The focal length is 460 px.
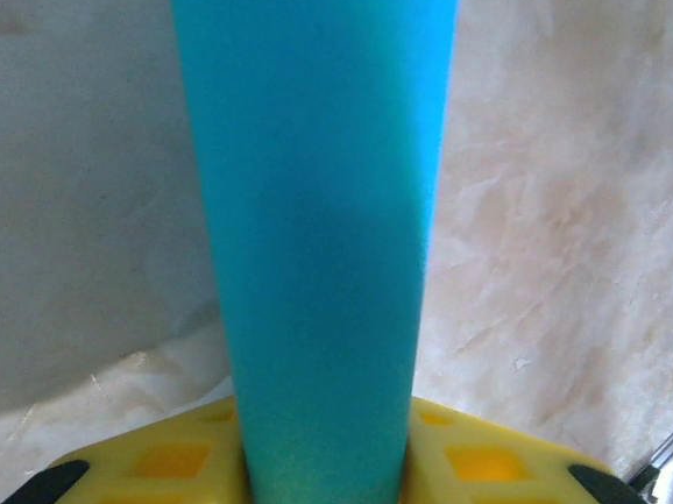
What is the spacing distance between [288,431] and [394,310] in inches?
0.90

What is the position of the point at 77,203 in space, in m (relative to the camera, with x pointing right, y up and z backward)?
(-0.049, 0.009, -0.084)

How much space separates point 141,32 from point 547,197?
159 mm

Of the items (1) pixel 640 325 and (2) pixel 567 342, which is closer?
(2) pixel 567 342

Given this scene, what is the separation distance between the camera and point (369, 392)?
6.2 centimetres

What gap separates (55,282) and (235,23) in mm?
69

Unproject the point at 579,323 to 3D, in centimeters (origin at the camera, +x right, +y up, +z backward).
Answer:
(12.9, -3.8, -24.5)

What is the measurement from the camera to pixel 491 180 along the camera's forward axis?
159mm

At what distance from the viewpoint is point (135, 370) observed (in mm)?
102

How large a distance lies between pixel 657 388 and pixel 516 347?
26.8 centimetres

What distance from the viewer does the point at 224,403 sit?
0.273 feet

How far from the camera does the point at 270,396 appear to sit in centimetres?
6.1

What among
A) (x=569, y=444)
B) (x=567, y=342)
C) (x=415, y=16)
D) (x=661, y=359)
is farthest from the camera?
(x=661, y=359)

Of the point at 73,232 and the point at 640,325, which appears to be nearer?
the point at 73,232

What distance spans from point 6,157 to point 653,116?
0.26 m

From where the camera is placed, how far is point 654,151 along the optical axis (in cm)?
23.3

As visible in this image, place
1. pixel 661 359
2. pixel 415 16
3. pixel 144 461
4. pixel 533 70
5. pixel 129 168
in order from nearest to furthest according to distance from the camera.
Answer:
1. pixel 415 16
2. pixel 144 461
3. pixel 129 168
4. pixel 533 70
5. pixel 661 359

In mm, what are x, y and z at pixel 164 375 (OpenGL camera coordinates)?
(-41, -29, -107)

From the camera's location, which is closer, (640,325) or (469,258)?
(469,258)

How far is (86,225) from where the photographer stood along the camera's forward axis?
0.09 m

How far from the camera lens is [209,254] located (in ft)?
0.34

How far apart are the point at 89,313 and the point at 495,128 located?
0.428 ft

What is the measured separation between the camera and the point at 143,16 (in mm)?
81
